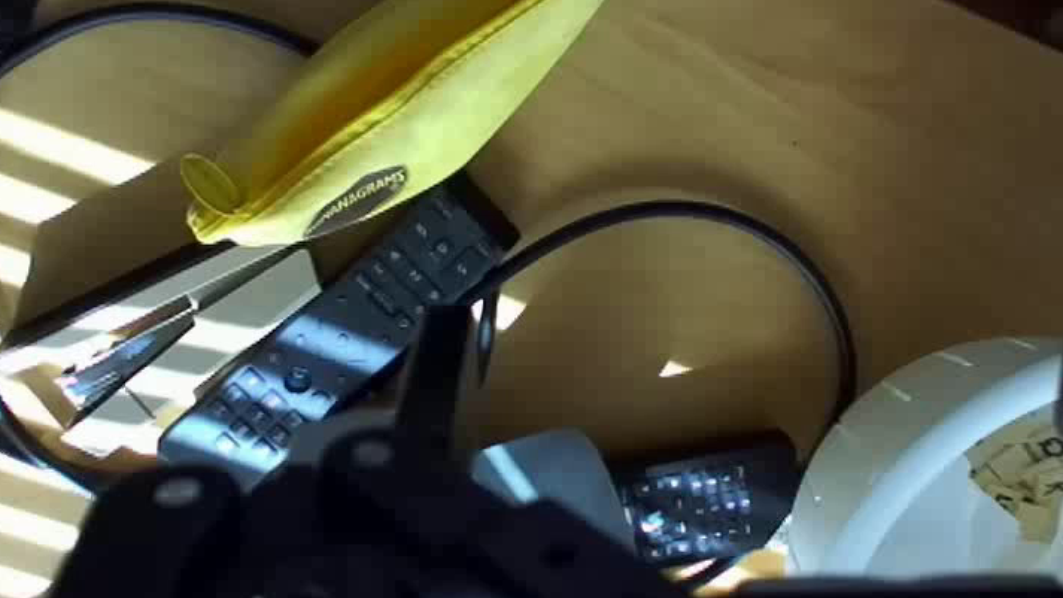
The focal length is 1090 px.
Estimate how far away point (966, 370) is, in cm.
44.0
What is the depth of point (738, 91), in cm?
50.6
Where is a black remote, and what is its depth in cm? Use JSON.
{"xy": [327, 352], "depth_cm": 47.8}
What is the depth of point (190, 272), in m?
0.449
